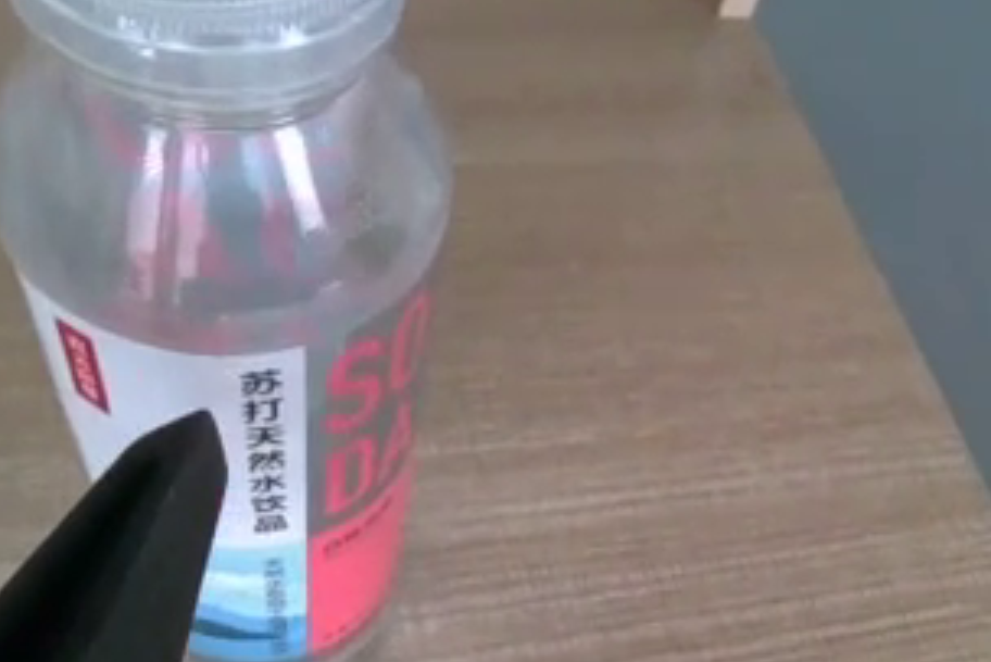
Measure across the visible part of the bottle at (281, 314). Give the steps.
Physical size: about 4.8 cm
Opposite edges: (30, 314), (425, 314)
Apparent size = 425 - 30 = 395 px
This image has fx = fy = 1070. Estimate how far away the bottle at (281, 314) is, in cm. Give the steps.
Distance = focal length * physical size / apparent size = 1070 * 4.8 / 395 = 13.0 cm
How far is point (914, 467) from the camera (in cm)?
33.3
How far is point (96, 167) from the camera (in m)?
0.109
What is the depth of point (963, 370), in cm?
144.1
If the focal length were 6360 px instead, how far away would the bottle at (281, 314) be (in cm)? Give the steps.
Distance = focal length * physical size / apparent size = 6360 * 4.8 / 395 = 77.3 cm
